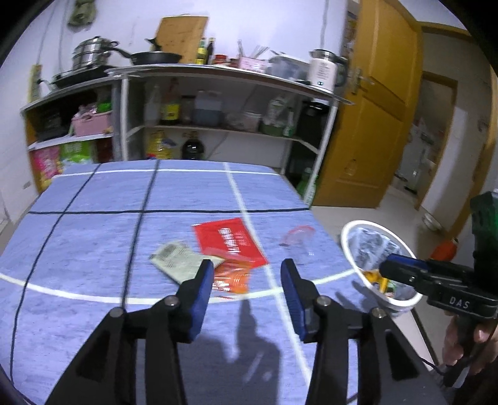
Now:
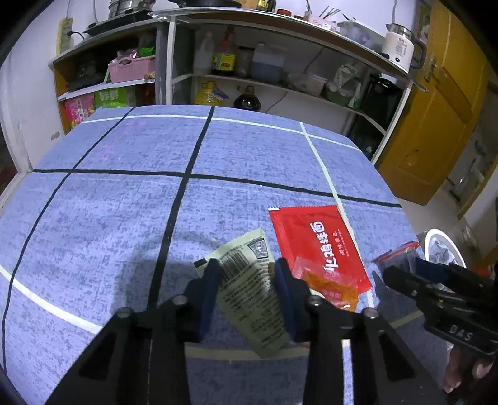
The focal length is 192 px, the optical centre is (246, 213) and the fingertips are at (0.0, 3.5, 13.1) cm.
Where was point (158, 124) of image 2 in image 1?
[119, 177]
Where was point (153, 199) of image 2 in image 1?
[123, 227]
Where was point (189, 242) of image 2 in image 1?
[145, 247]
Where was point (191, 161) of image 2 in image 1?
[144, 202]
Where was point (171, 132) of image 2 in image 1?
[129, 183]
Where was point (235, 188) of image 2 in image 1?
[172, 215]
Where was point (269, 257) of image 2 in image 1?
[190, 249]
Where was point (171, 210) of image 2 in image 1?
[134, 231]
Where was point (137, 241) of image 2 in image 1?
[117, 249]
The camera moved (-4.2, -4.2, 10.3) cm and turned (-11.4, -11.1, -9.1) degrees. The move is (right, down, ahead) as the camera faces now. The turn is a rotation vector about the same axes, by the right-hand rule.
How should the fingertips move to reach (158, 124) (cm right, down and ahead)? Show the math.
In image 1: (119, 177)
Lens distortion: too large to triangulate
Depth by eye: about 25.1 cm
Right of the camera: about -13.6 cm
Down from the camera: about -13.9 cm
From the fingertips = (right, down, depth) - fingertips = (-13.6, -13.9, 25.1) - (0.0, 3.5, 13.1) = (-13.6, -17.4, 12.0) cm
Between the fingers? no
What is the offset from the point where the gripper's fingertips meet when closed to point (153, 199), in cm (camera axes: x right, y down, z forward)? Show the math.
In image 1: (123, 227)
Lens distortion: large, but it has little effect on this depth
With the camera's turn undone = (123, 227) rotated by (11.4, 11.1, 9.1) degrees = (171, 174)
Disparity in y = 174 - 199 = -25 px
Pixels from centre = 174 - 213 = -39 px
Depth = (focal length * move down - pixels from centre * move ahead) / disparity = (192 * (-4.2) - (-39) * 10.3) / (-25) = (-806.4 - (-401.7)) / (-25) = -404.7 / (-25) = 16.2 cm
Right of the camera: about -8.6 cm
Down from the camera: about -1.3 cm
From the fingertips = (right, down, depth) - fingertips = (-8.6, -1.3, 16.2) - (0.0, 3.5, 13.1) = (-8.6, -4.8, 3.1) cm
Between the fingers? no
